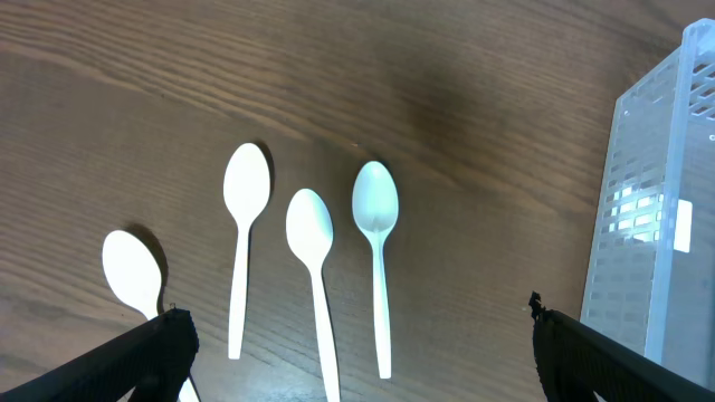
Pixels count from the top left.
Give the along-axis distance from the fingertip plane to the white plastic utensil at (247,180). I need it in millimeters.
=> 203
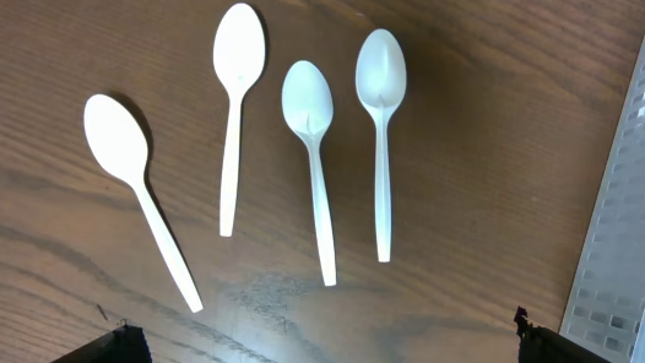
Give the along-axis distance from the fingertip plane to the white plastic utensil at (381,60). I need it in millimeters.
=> 238
